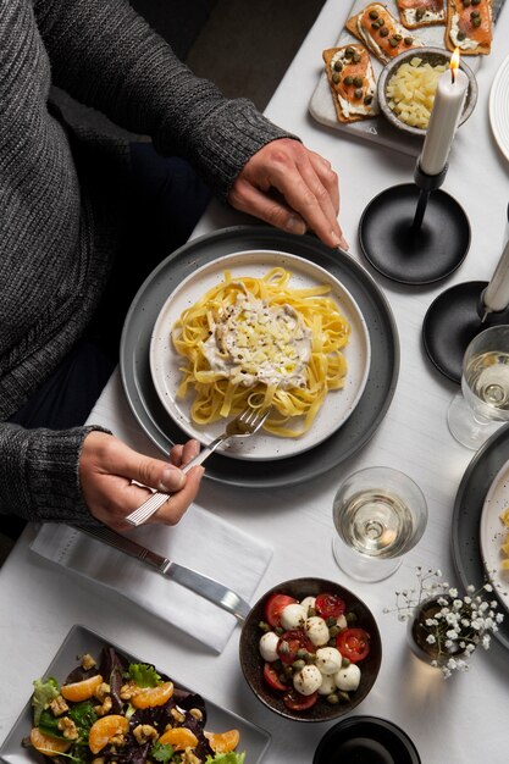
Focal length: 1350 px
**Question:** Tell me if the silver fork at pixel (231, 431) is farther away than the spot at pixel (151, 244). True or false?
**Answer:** false

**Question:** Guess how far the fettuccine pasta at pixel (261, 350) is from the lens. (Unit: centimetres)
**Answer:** around 135 cm

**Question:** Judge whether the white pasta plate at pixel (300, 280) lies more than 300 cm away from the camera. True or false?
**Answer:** false

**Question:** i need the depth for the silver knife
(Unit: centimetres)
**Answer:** around 134 cm

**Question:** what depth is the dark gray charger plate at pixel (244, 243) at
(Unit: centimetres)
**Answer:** around 146 cm

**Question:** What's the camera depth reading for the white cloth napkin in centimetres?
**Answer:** around 134 cm

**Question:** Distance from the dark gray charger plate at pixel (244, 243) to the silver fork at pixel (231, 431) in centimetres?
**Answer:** around 23 cm

